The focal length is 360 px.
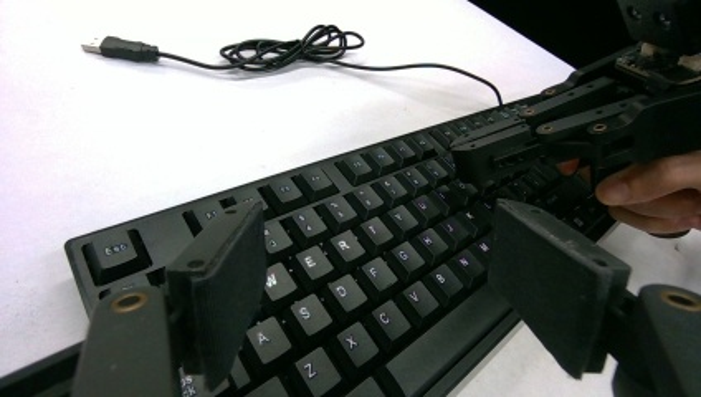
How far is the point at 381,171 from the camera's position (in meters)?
0.211

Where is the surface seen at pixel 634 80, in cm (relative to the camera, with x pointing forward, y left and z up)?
(18.6, -14.8, 6.2)

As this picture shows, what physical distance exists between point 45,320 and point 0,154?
9.6 cm

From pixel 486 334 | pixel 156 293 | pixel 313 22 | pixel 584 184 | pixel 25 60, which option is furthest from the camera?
pixel 313 22

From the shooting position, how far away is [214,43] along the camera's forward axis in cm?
29.1

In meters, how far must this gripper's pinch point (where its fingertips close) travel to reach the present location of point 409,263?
0.065

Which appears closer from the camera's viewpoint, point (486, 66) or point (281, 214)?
point (281, 214)

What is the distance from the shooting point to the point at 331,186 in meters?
0.189

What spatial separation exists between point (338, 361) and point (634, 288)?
216mm

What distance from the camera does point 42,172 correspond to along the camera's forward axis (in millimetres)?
173

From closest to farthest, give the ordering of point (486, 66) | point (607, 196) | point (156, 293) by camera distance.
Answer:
point (156, 293), point (607, 196), point (486, 66)

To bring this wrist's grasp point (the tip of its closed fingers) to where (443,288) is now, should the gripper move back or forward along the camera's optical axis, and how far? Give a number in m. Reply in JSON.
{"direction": "forward", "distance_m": 0.055}

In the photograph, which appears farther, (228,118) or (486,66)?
(486,66)

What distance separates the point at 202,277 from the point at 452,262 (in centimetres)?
14.0

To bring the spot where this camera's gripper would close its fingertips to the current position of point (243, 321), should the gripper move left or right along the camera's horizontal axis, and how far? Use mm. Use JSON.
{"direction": "left", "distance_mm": 36}

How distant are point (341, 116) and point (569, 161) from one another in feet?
0.509

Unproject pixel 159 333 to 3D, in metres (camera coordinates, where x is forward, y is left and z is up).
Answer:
(0.060, 0.032, -0.023)

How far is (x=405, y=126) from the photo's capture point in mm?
289

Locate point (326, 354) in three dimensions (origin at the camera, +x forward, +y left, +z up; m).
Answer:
(0.134, 0.009, -0.058)

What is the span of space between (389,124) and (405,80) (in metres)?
0.082

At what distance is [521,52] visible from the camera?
481mm

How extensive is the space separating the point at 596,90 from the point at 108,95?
28.6 centimetres

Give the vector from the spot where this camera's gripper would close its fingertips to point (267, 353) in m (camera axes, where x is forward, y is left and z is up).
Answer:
(0.015, 0.040, -0.048)

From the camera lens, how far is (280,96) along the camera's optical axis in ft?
0.884

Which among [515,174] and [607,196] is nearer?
[607,196]

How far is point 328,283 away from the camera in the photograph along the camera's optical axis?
158 millimetres

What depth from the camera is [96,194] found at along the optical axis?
0.569 ft
